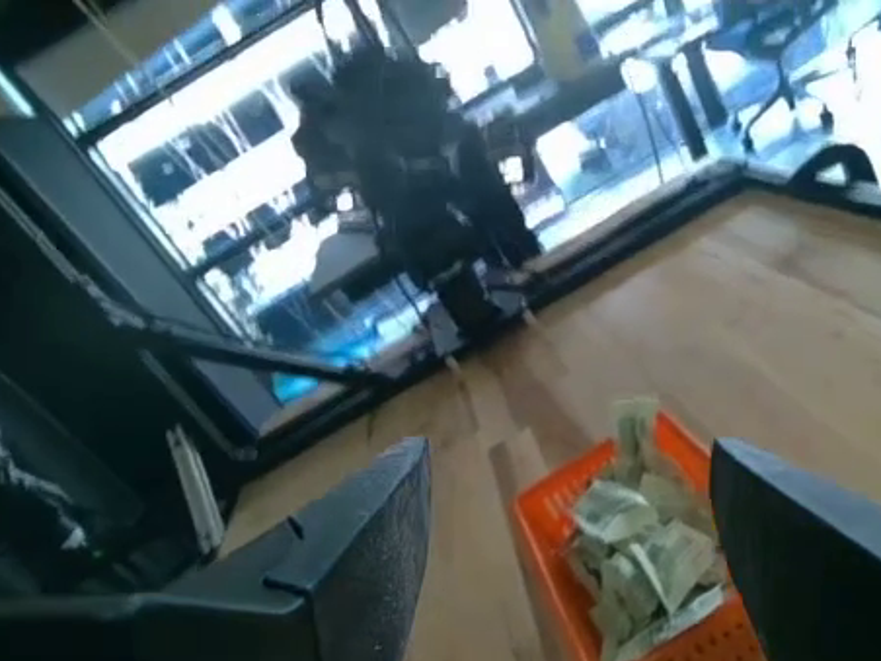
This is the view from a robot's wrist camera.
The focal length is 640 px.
**Question:** sideways and vertical correction to aim the gripper at the orange bin near column 636, row 558?
**Answer:** right: 4.8 cm, down: 15.3 cm

**Question:** In the approach direction, what's the distance between the fingertips and the orange bin near column 636, row 558?
**Answer:** about 16.7 cm

